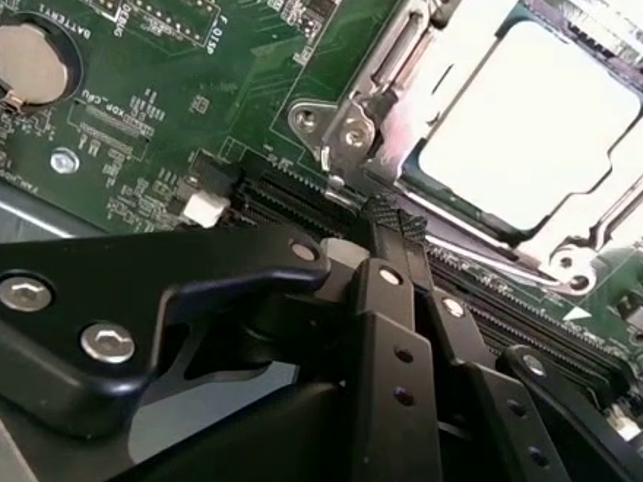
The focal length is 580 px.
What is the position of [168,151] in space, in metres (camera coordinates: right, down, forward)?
(-0.042, -0.024, 0.162)

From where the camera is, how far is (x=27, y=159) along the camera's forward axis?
167mm

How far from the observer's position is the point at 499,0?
12.8cm

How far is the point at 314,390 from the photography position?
8.6 cm

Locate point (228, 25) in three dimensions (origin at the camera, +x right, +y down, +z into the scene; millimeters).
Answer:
(-22, -52, 143)

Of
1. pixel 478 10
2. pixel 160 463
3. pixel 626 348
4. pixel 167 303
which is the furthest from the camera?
pixel 626 348

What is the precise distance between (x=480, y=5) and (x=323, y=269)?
6.9 centimetres

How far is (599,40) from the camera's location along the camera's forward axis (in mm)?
133

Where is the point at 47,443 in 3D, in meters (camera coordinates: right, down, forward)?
(-0.032, 0.024, 0.068)

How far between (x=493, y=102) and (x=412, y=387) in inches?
3.21

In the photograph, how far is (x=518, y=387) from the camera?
0.10 meters

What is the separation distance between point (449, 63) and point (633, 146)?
5.2 cm

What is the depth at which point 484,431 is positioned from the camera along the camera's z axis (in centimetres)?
8.5

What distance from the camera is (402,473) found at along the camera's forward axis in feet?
0.22

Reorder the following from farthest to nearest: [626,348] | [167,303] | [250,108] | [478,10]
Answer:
[626,348] → [250,108] → [478,10] → [167,303]

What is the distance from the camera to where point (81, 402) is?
67 mm

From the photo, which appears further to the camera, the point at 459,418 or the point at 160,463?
the point at 459,418

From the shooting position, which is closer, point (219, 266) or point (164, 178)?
point (219, 266)

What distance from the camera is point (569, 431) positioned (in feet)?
0.33

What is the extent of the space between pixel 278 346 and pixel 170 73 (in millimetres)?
81

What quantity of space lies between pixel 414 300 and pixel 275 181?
0.197 feet

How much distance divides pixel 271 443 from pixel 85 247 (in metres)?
0.04

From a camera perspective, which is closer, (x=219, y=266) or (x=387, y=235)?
(x=219, y=266)
